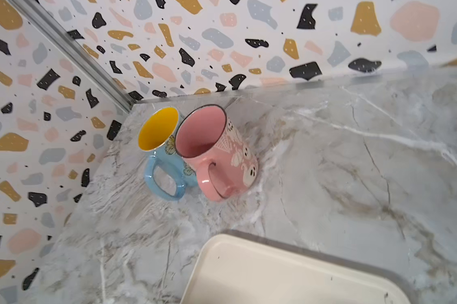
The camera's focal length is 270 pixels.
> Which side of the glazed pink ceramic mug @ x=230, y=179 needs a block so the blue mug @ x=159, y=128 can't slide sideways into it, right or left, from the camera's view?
Left
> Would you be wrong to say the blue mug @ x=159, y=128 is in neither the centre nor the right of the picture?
No
